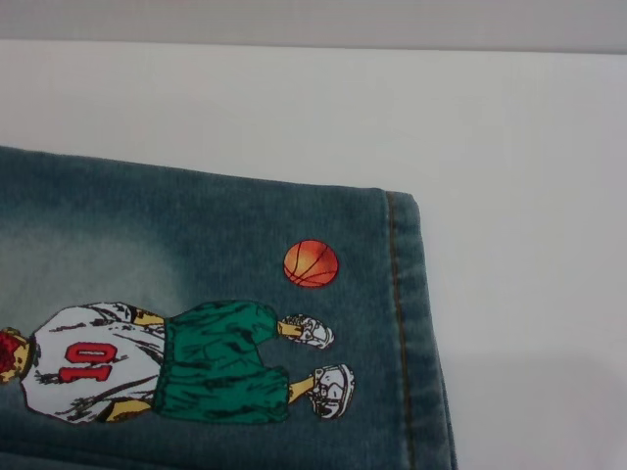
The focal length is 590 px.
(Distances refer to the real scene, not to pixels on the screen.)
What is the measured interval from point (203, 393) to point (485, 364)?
0.126 m

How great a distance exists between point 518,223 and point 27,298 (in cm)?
24.6

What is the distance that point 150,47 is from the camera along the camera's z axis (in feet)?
1.297

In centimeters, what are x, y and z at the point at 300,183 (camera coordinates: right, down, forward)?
(-1.1, -2.9, 32.1)

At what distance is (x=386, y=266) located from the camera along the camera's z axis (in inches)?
11.45

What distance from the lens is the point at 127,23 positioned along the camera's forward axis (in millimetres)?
385

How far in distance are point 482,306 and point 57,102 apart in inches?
10.72

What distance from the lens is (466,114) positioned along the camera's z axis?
369 millimetres

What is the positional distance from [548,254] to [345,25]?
19.6cm

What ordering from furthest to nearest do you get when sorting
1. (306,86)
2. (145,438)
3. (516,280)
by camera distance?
(306,86)
(516,280)
(145,438)

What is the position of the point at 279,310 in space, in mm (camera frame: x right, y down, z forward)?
(-19, 35, 277)

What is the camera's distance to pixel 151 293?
279mm

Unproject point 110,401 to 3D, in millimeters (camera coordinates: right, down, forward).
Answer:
(-86, 68, 245)

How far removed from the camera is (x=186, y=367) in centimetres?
25.7

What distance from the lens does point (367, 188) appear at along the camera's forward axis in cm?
31.6

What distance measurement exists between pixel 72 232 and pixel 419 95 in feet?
0.729

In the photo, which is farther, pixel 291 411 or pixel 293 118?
pixel 293 118

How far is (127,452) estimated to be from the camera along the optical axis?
0.232m

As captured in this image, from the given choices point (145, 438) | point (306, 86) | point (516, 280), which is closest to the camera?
point (145, 438)

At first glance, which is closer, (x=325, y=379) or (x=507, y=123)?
(x=325, y=379)

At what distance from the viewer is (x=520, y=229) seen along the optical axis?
1.039 feet

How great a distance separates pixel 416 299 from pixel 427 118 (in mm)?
133
